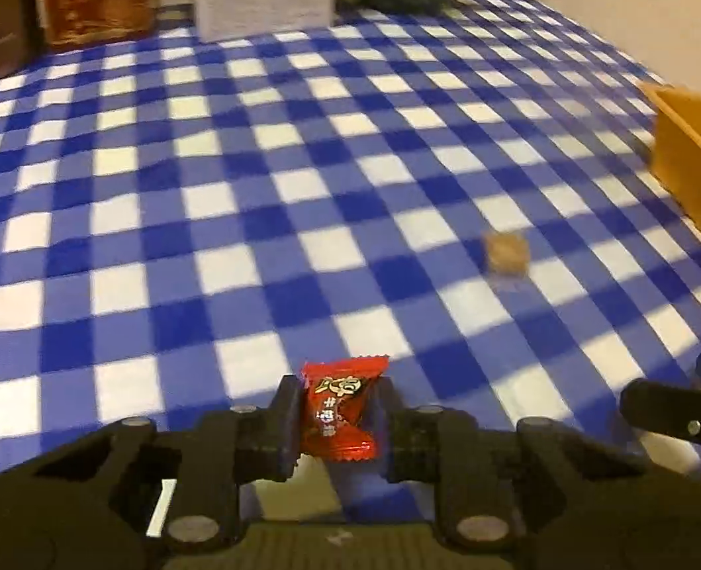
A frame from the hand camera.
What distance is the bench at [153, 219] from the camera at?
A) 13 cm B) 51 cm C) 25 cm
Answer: C) 25 cm
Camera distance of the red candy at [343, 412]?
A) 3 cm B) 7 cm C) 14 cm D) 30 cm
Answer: C) 14 cm
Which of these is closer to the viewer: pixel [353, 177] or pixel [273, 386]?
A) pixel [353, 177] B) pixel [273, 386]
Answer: B) pixel [273, 386]
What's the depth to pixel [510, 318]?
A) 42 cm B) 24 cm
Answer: B) 24 cm
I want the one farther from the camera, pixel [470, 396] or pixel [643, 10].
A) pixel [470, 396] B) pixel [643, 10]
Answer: B) pixel [643, 10]
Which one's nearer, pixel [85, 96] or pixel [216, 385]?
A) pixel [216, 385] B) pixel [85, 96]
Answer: A) pixel [216, 385]
